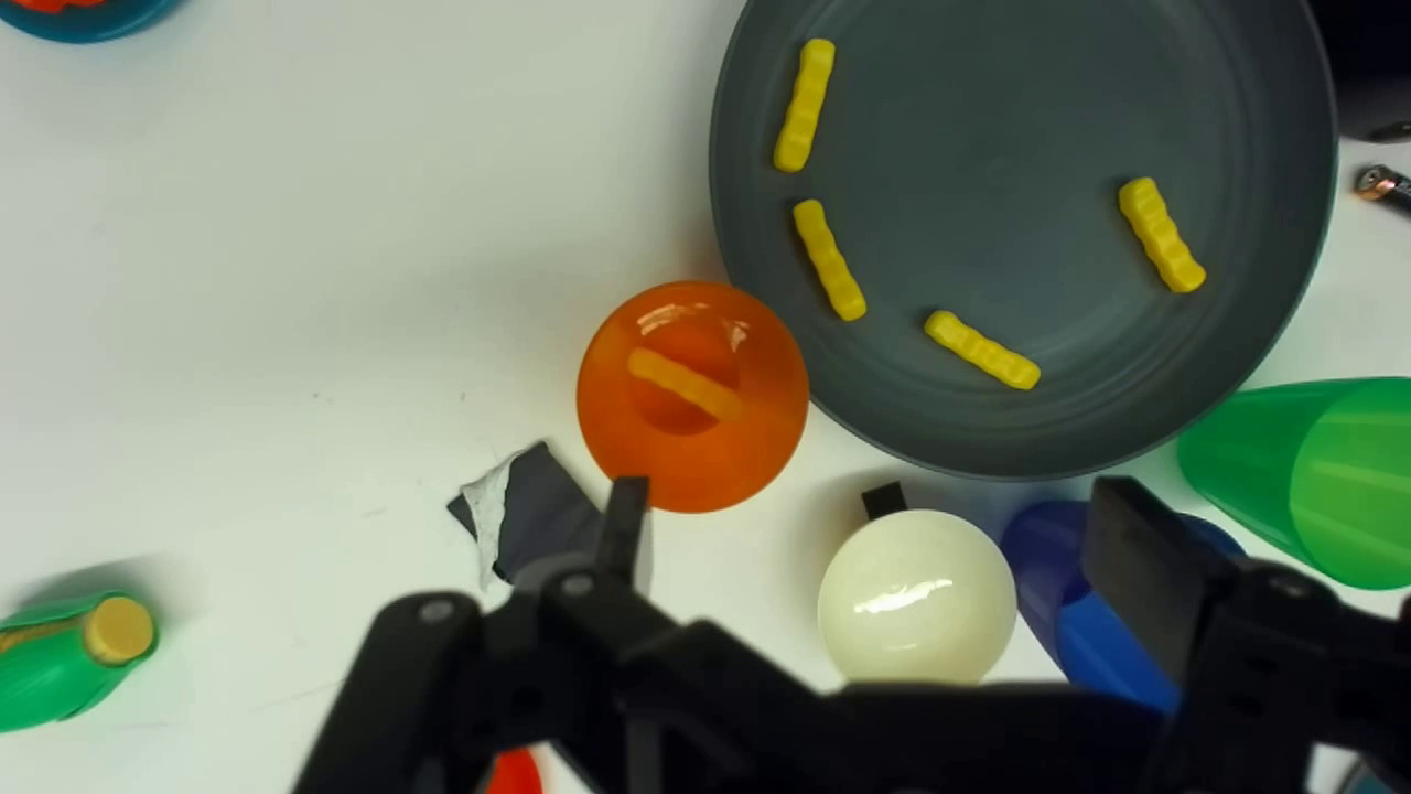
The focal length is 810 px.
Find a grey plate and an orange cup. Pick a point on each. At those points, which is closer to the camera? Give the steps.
Grey plate: at (1011, 103), depth ≈ 34.2 cm
Orange cup: at (688, 437), depth ≈ 26.4 cm
Comparison: 26.4 < 34.2
Closer: orange cup
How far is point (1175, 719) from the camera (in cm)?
8.0
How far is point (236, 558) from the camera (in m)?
0.343
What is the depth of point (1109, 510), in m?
0.151
